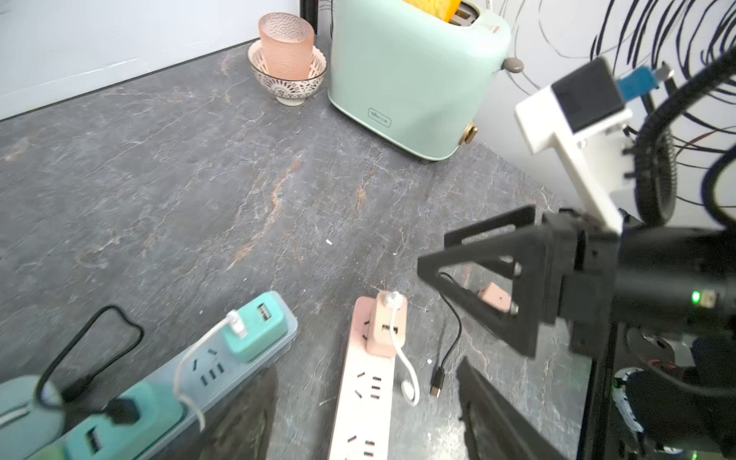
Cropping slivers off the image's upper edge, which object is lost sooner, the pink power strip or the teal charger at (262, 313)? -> the teal charger
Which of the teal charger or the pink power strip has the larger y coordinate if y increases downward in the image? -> the pink power strip
